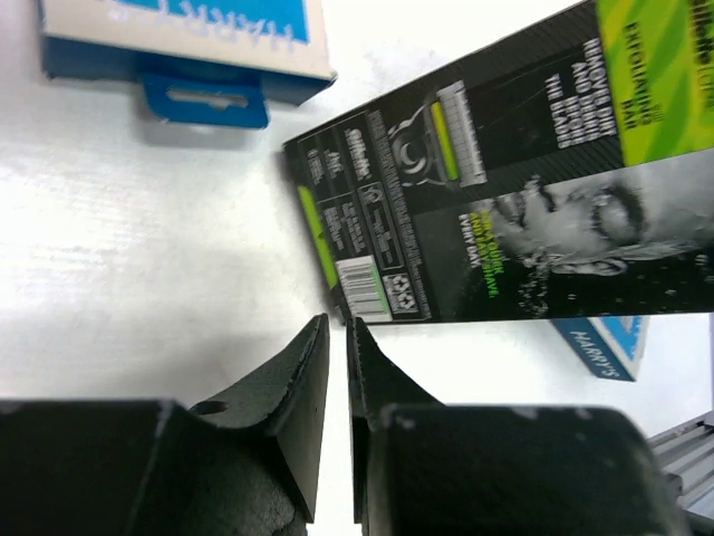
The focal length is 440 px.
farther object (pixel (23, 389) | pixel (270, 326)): pixel (270, 326)
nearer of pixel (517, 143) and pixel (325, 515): pixel (517, 143)
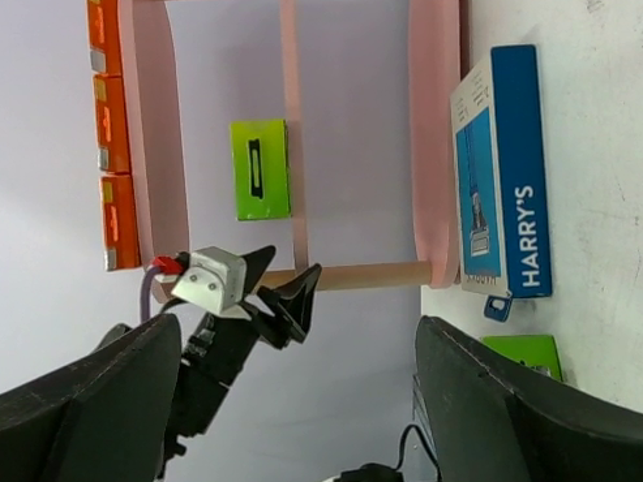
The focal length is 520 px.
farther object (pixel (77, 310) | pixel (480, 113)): pixel (77, 310)
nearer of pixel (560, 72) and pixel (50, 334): pixel (560, 72)
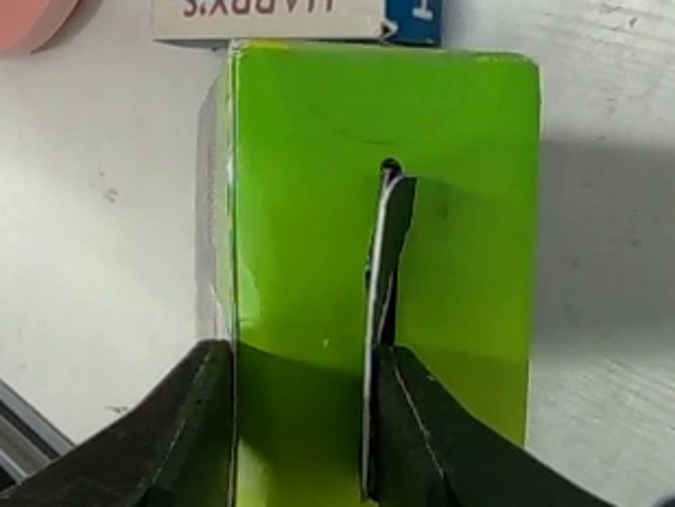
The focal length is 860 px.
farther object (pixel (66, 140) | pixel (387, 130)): pixel (66, 140)
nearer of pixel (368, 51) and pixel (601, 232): pixel (368, 51)
